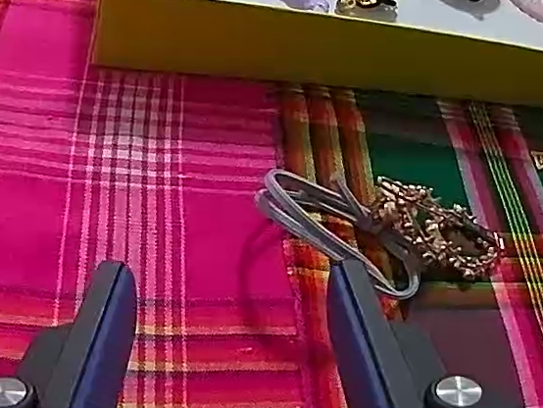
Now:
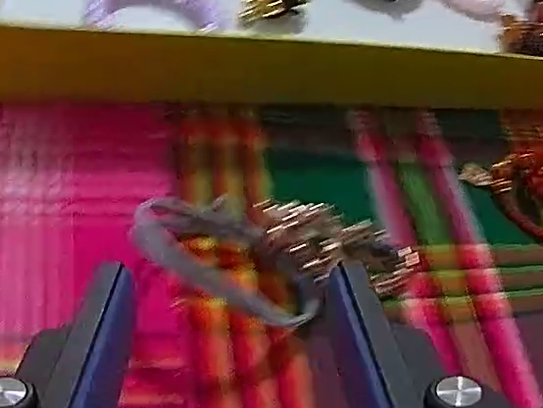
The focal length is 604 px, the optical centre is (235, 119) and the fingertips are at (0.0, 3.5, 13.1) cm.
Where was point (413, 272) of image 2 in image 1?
[500, 257]
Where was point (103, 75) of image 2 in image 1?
[214, 47]
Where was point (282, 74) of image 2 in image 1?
[379, 60]
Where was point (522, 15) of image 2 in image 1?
out of view
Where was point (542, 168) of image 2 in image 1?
out of view
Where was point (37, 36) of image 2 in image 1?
[157, 2]
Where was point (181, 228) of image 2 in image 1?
[299, 199]
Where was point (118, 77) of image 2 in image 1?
[228, 51]
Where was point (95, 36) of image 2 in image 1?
[211, 7]
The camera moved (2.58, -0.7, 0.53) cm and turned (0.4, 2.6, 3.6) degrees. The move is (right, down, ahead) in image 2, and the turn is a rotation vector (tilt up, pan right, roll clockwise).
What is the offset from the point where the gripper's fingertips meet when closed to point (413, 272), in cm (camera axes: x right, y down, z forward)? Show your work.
Match in image 1: (500, 257)
Lens distortion: too large to triangulate
Depth by eye ≈ 18.2 cm
Right of the camera ≈ 5.7 cm
Down from the camera ≈ 4.8 cm
Offset = (right, down, depth) − fingertips = (5.7, 4.8, 18.2) − (0.0, 3.5, 13.1) = (5.7, 1.3, 5.1) cm
Between the fingers? no
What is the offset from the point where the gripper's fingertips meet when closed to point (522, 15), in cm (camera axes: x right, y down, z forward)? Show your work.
Match in image 1: out of view, so can't triangulate
Depth by eye ≈ 31.2 cm
Right of the camera ≈ 16.3 cm
Down from the camera ≈ -6.0 cm
Offset = (right, down, depth) − fingertips = (16.3, -6.0, 31.2) − (0.0, 3.5, 13.1) = (16.3, -9.5, 18.1) cm
Between the fingers? no
